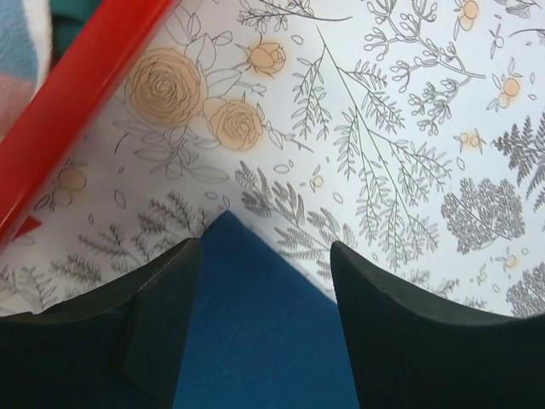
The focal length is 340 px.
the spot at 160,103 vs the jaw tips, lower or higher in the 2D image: higher
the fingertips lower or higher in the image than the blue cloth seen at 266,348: higher
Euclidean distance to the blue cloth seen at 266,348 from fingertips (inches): 3.4
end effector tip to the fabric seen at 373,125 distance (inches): 4.2
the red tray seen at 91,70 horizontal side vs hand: left
